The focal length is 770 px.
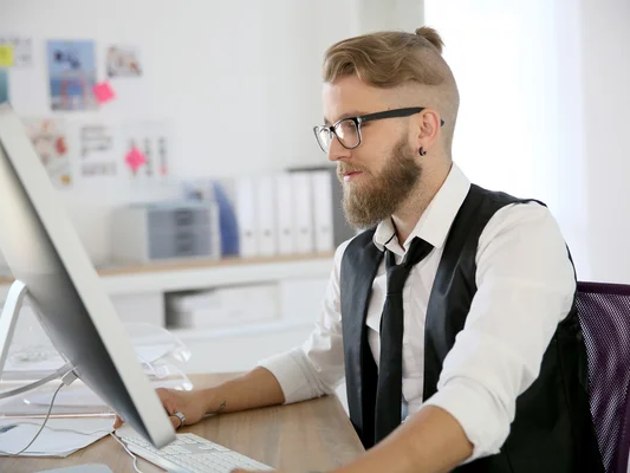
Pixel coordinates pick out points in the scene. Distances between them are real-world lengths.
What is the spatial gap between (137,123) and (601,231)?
1.99 meters

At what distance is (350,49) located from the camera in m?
1.40

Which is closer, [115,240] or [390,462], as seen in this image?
[390,462]

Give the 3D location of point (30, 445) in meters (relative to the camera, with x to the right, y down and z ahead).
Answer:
(-0.43, 0.31, 1.15)

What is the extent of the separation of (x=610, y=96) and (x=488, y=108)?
51cm

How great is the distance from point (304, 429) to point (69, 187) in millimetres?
2380

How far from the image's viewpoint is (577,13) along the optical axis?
2772mm

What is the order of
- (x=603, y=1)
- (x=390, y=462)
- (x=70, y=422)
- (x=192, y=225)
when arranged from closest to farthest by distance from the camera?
1. (x=390, y=462)
2. (x=70, y=422)
3. (x=603, y=1)
4. (x=192, y=225)

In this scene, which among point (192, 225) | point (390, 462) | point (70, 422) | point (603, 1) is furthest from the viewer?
point (192, 225)

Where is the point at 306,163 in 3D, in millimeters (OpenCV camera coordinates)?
(-40, -352, 3722)

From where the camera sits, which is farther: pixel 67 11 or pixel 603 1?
pixel 67 11

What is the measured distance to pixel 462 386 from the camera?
948 millimetres

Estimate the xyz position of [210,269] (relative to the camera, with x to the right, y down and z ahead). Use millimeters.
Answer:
(-420, 131, 3101)

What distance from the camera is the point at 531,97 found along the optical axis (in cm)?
292

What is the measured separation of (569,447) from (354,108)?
683mm

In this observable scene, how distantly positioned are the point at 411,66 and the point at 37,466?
0.92m

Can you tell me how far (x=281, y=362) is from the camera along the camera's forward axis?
1.47 meters

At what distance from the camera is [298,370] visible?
145cm

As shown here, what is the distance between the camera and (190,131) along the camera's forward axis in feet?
11.5

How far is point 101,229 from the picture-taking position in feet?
11.0

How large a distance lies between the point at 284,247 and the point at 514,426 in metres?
2.19

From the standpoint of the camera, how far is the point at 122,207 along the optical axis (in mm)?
3365
